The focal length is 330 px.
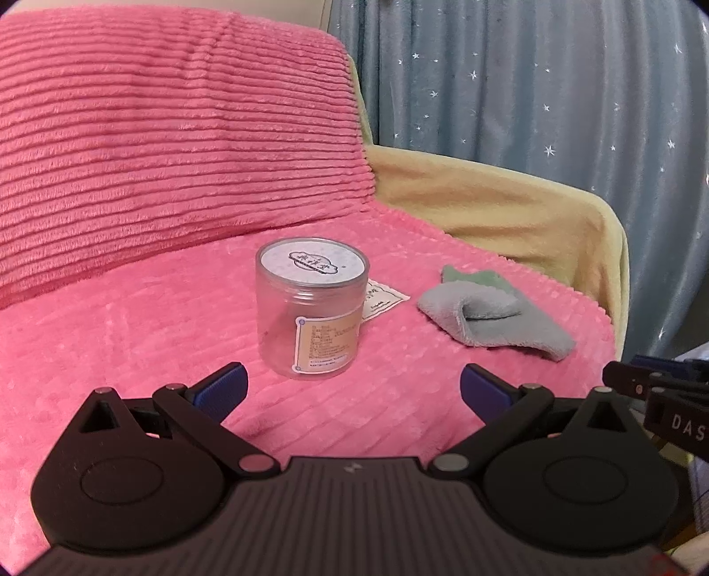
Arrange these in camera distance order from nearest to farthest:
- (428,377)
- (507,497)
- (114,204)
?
(507,497) < (428,377) < (114,204)

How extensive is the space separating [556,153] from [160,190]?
2.643 ft

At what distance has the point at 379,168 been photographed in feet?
2.265

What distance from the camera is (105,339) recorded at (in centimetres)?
24.0

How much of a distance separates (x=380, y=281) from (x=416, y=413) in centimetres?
20.2

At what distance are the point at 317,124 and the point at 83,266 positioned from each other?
475 millimetres

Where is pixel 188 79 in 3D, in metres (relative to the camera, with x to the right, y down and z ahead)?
(-0.248, -0.314, 0.371)

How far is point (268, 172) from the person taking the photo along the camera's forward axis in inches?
20.15

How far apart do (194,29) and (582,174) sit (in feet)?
2.738

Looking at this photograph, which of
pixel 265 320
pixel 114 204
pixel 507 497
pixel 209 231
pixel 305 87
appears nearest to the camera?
pixel 507 497

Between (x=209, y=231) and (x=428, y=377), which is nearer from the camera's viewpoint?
(x=428, y=377)

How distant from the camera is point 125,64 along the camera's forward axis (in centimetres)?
28.5

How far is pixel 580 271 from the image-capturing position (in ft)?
1.560

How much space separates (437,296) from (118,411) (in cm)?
30.0

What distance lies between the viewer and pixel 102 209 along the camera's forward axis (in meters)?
0.320

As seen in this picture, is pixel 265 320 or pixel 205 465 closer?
pixel 205 465

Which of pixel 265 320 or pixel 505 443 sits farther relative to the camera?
pixel 265 320

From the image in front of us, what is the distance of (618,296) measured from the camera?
0.407m

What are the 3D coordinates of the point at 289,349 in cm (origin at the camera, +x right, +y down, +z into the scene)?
(-4.7, 4.0, 22.8)

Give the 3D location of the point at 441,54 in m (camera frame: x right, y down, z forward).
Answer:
(0.222, -0.621, 0.690)

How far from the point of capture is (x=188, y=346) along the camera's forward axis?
0.256m

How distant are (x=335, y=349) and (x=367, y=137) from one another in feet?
2.157

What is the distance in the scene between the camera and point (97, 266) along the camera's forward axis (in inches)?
13.26
